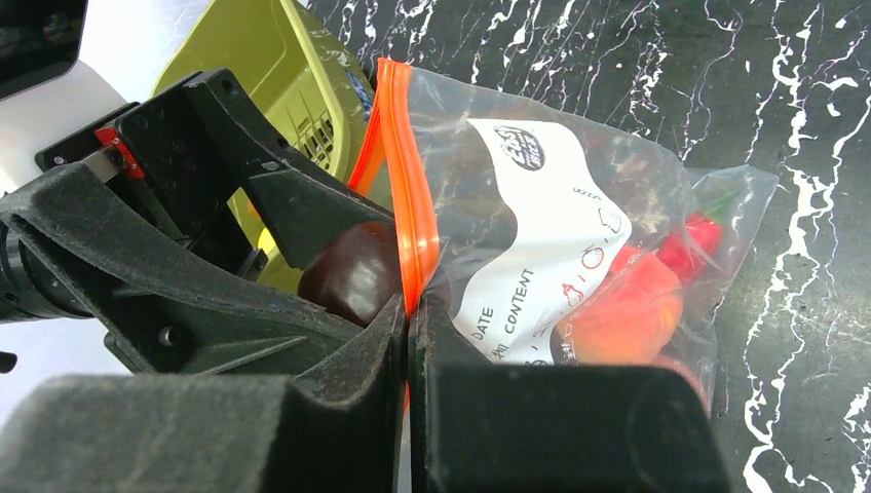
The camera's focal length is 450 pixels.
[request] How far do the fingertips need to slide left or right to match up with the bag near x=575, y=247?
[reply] About 6.1 centimeters right, I think.
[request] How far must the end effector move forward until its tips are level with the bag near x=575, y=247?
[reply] It's 2.5 centimeters.
